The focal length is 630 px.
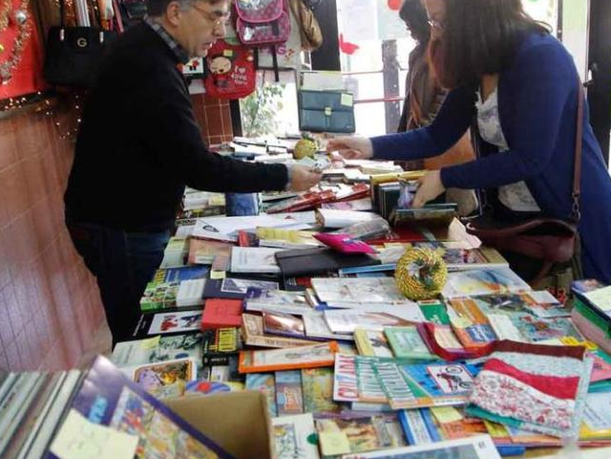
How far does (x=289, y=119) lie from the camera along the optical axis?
446 cm

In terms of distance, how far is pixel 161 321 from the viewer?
1.46 metres

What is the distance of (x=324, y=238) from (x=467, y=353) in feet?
2.28

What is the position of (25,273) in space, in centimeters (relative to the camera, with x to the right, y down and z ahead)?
(-115, 18, 263)

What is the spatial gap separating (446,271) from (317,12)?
2.94m

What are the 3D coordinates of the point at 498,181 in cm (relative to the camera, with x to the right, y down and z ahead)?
(51, -13, 164)

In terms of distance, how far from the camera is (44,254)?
2.85 metres

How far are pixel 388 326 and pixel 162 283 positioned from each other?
2.09 ft

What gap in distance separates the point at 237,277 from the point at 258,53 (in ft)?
8.40

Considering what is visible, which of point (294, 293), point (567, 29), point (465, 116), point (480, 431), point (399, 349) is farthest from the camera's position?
point (567, 29)

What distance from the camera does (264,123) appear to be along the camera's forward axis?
4416mm

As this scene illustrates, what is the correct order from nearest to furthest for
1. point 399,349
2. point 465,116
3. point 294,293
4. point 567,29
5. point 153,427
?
point 153,427 → point 399,349 → point 294,293 → point 465,116 → point 567,29

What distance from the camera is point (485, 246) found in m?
1.81

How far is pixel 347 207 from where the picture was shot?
234cm

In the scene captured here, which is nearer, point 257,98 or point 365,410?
point 365,410

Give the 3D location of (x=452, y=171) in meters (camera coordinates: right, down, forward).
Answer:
(0.41, -0.16, 1.71)

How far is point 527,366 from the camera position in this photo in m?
1.14

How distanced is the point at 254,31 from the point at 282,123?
31.7 inches

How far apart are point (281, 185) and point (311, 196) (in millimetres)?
468

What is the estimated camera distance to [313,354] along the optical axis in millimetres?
1246

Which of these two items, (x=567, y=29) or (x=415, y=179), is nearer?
(x=415, y=179)

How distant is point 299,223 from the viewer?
7.16 ft

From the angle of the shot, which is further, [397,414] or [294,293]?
[294,293]
